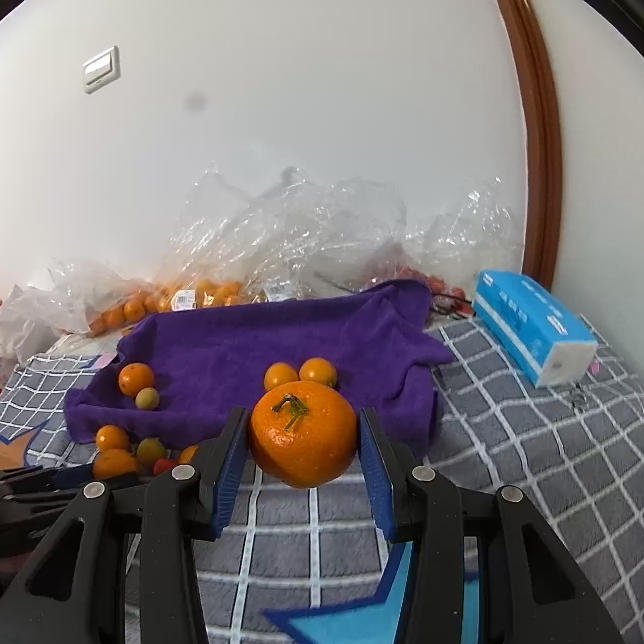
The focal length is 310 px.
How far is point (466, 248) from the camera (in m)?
0.401
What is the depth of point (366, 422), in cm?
10.3
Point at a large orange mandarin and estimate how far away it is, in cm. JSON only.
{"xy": [307, 453], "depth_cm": 9.5}
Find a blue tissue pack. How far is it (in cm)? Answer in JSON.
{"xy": [549, 343], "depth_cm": 20.7}
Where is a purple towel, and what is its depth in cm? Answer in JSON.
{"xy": [208, 358], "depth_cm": 35.3}
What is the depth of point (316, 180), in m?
0.454
